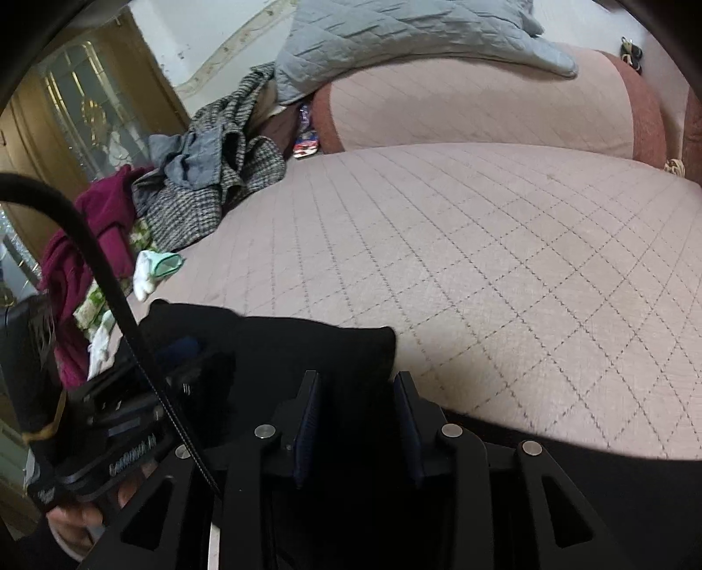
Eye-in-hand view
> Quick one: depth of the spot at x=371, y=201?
About 11.9 inches.
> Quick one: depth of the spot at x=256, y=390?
About 6.1 inches.
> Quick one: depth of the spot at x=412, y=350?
About 6.4 inches.
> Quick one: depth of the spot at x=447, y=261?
About 7.9 inches.
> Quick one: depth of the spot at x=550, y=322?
About 5.3 inches.
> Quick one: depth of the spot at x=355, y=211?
About 11.7 inches.
